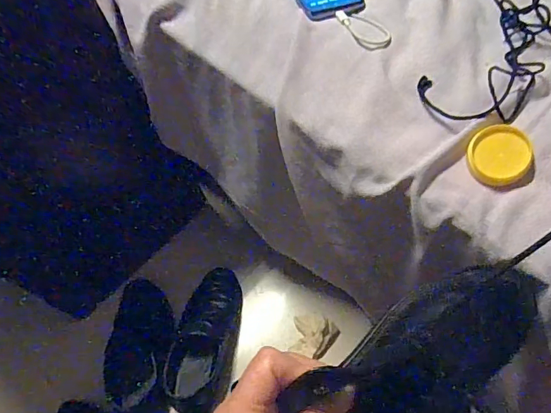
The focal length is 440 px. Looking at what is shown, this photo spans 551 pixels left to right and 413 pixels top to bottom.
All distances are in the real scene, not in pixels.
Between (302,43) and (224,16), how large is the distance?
4.27 inches

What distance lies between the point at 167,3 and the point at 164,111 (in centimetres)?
15.1

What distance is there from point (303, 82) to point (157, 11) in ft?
0.76

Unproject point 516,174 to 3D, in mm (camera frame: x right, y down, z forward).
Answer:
(217, -28, 377)

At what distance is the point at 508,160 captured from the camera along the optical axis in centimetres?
38.3

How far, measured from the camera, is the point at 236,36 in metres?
0.54

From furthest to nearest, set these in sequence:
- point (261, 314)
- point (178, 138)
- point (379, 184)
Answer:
point (261, 314)
point (178, 138)
point (379, 184)

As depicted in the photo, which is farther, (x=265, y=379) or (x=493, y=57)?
(x=493, y=57)

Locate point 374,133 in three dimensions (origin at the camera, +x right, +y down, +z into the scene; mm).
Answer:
(103, -75, 451)

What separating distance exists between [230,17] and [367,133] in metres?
0.23

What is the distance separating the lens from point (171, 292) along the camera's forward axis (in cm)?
83.9

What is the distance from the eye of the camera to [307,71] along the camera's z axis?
492 millimetres

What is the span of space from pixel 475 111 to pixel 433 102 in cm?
4.1

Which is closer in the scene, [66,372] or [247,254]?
[66,372]

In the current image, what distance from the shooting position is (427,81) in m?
0.44

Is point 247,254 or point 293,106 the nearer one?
point 293,106

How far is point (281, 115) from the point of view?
0.50 m

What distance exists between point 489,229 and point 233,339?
592 mm

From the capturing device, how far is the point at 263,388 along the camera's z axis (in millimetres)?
224

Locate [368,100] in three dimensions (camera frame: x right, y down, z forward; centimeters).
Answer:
(9.9, -11.0, 46.3)

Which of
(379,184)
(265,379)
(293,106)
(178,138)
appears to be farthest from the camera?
(178,138)

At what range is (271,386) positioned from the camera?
226mm

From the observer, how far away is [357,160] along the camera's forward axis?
452mm
